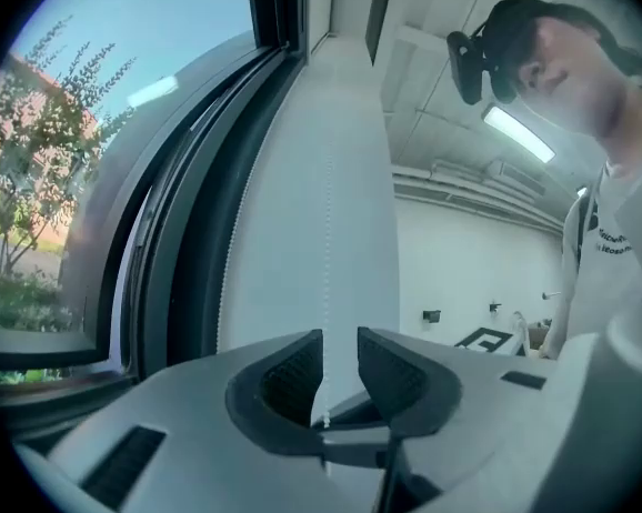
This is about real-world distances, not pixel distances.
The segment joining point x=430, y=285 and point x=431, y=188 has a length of 1093 mm.
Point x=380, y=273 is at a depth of 197 mm.
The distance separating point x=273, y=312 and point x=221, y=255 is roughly 96 mm.
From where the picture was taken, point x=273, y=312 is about 195 mm away.
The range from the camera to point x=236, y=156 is 213 mm.
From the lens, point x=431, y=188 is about 1543 mm away.
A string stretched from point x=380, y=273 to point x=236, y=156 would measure 263 mm.
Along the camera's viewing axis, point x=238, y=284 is 206 mm out.
